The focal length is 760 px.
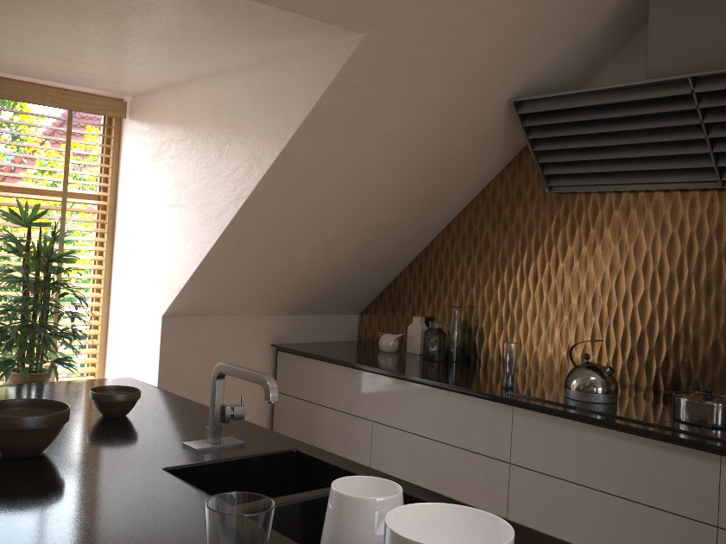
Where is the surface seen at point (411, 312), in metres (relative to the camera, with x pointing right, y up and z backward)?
(0.26, -0.22, -4.15)

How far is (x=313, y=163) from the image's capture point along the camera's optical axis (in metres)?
3.09

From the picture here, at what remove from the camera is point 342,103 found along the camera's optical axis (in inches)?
112

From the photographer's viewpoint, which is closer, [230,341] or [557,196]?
[557,196]

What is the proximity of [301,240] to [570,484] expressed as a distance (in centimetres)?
157

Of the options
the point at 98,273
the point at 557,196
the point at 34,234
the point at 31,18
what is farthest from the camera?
the point at 98,273

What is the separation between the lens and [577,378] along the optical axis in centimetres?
292

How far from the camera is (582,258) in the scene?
3.39 meters

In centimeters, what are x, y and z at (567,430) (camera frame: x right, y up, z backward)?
(72, -55, -274)

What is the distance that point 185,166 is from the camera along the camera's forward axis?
3512 millimetres

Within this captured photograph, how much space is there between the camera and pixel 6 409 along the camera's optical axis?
1877 mm

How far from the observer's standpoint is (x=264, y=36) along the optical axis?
269 centimetres

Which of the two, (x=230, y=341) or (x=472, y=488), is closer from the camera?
(x=472, y=488)

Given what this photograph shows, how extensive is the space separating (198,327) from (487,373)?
4.62 feet

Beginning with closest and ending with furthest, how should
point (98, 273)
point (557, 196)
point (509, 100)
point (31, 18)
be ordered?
point (31, 18) < point (509, 100) < point (557, 196) < point (98, 273)

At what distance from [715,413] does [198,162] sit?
7.49 feet

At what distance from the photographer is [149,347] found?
3707mm

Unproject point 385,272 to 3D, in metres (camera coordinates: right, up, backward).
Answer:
(0.12, 0.00, -4.15)

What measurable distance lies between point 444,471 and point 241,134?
1615mm

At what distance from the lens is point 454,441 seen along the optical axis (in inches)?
123

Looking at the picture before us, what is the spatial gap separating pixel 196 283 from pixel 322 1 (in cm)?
157

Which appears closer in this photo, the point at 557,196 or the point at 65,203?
the point at 557,196

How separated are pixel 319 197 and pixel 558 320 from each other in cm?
120
